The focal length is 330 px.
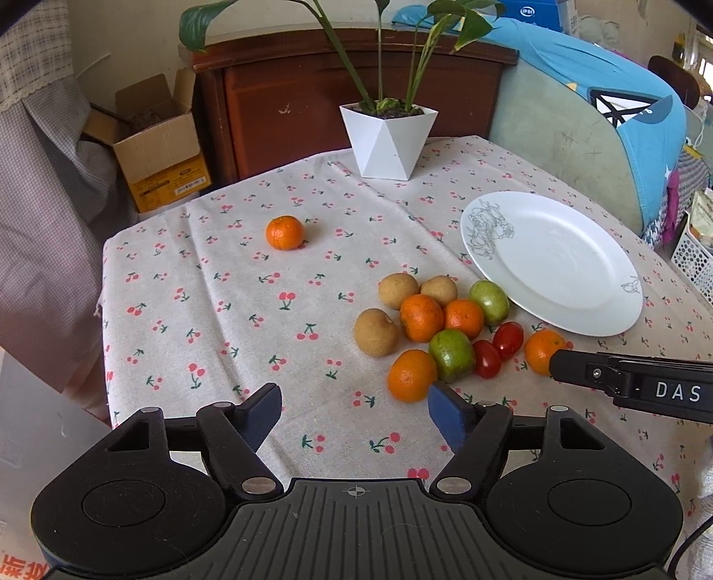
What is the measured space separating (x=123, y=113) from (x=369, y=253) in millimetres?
633

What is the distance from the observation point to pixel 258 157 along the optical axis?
352 mm

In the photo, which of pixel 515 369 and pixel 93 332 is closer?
pixel 515 369

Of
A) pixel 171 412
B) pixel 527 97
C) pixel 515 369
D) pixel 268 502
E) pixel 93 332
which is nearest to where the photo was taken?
pixel 268 502

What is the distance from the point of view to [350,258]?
0.27 metres

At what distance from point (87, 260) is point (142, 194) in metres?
0.14

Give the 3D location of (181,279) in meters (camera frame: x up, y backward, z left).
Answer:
(0.024, -0.250, 0.148)

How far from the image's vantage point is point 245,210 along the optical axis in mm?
321

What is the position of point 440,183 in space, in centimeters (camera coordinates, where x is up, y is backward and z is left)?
(15.1, -37.2, -9.9)

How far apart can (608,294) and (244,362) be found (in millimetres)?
315

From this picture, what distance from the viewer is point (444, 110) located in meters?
0.43

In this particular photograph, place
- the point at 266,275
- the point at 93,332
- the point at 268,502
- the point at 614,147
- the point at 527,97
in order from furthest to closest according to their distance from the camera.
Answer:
the point at 527,97 → the point at 93,332 → the point at 614,147 → the point at 266,275 → the point at 268,502

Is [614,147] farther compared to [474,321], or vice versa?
[614,147]

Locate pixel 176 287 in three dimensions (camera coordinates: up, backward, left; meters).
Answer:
(0.017, -0.244, 0.148)

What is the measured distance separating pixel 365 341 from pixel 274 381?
0.06m

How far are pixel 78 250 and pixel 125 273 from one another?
159mm

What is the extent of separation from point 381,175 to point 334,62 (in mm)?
149

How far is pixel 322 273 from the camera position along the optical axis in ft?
0.86

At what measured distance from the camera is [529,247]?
288 mm

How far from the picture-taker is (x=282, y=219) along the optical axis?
266mm

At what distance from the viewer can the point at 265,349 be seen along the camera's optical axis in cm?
21.1

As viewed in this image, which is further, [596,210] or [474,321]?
[596,210]

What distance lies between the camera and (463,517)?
50 millimetres
